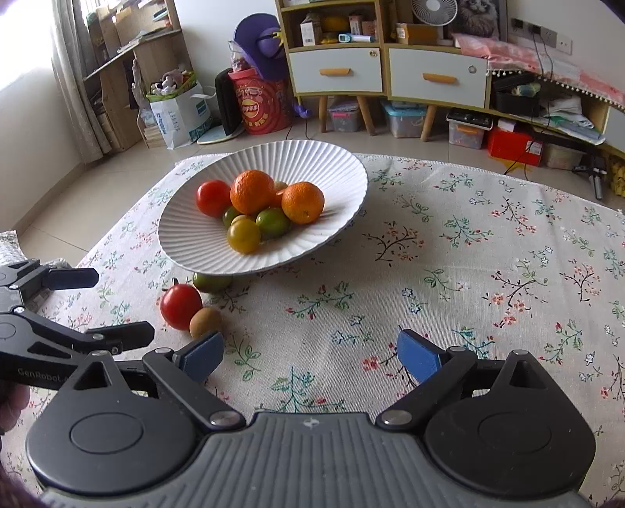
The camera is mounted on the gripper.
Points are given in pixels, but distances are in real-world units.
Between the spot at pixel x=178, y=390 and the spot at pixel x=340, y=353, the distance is 13.7 cm.
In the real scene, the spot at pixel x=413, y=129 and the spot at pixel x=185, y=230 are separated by 105.3 cm, point to point.
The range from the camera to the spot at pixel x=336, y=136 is 112.7 cm.
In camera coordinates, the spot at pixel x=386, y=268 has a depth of 22.6 cm.
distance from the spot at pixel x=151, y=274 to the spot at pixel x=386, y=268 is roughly 23.1 cm
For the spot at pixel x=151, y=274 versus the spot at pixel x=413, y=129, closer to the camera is the spot at pixel x=151, y=274.
